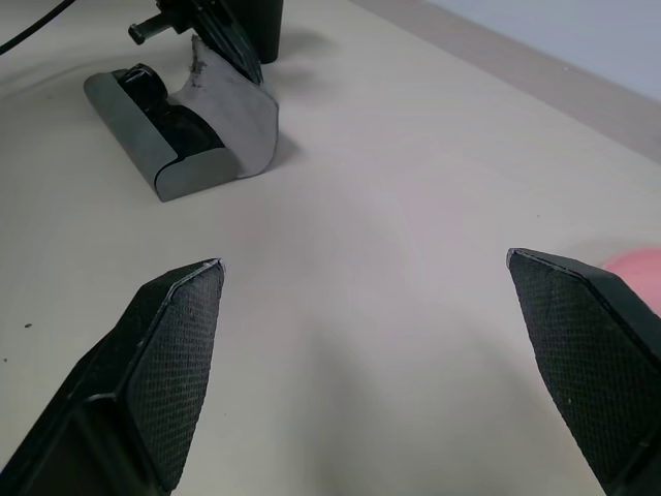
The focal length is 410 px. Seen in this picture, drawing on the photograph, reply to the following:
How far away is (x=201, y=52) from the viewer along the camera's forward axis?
330 mm

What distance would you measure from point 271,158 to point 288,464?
0.742 ft

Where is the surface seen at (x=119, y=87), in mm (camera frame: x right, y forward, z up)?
(-167, 327, 128)

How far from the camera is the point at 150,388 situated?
6.2cm

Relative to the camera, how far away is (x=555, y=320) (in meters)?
0.081

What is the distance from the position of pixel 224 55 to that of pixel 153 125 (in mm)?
81

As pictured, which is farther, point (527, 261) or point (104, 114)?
point (104, 114)

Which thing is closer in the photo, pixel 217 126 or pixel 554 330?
pixel 554 330

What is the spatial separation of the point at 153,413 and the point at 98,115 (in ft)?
1.226

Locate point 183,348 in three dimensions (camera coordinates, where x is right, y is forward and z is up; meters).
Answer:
(-0.026, 0.074, -0.019)

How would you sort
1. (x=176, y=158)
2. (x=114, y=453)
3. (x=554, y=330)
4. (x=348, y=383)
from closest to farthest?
(x=114, y=453)
(x=554, y=330)
(x=348, y=383)
(x=176, y=158)

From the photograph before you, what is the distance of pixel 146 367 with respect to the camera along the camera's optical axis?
6.2 centimetres

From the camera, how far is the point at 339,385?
186 millimetres

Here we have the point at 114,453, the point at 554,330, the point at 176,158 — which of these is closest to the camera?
the point at 114,453

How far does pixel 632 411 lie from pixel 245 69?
1.058 ft

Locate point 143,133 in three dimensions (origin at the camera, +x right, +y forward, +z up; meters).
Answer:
(-0.132, 0.292, 0.080)

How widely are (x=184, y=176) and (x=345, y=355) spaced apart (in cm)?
16.8

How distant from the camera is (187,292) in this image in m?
0.079

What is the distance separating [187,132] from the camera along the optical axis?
0.292 meters

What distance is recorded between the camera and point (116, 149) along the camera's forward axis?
326 mm

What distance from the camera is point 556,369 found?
81mm

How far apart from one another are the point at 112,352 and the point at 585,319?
0.259ft

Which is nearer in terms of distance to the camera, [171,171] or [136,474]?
[136,474]
